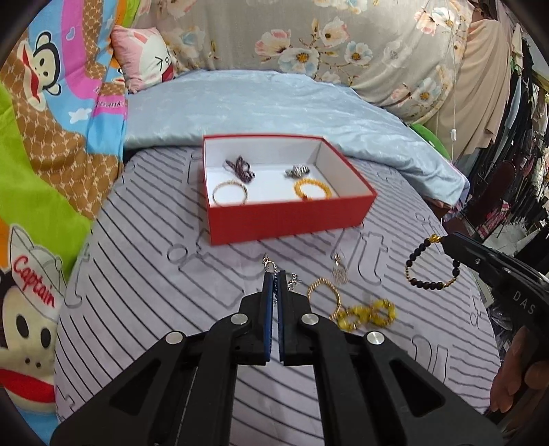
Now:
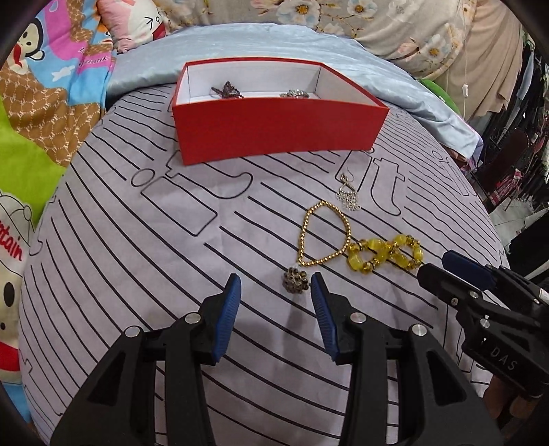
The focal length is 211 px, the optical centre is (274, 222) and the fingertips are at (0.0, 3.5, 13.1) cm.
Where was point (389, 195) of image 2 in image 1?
[373, 266]
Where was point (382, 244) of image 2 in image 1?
[363, 309]
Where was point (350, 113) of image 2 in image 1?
[345, 205]
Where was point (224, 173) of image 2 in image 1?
[245, 256]
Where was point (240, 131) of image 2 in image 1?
[259, 224]
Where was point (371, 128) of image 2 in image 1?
[361, 211]
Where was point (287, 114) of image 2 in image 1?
[295, 211]
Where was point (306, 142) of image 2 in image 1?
[309, 226]
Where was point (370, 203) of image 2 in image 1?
[357, 276]
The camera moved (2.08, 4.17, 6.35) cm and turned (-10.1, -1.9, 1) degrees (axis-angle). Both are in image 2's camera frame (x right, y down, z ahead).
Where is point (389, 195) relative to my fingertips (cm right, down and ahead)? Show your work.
In image 1: (373, 266)
Lens distortion: too large to triangulate
Estimated depth ~ 20.4 cm
Right of the camera ~ 12.5 cm
Down from the camera ~ -3.0 cm
From the fingertips = (right, down, depth) - fingertips = (12.5, -3.0, 20.4) - (0.0, 3.5, 13.1) = (12.5, -6.5, 7.3) cm
Is that point where the fingertips would close? no
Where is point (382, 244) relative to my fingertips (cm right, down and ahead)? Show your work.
In image 1: (363, 309)
Lens distortion: too large to triangulate
Estimated depth ~ 15.7 cm
Right of the camera ~ 8.8 cm
Down from the camera ~ 1.8 cm
From the fingertips = (right, down, depth) - fingertips = (8.8, 1.8, 15.7) - (0.0, 3.5, 13.1) = (8.8, -1.7, 2.6) cm
Is that point where the fingertips would close? no
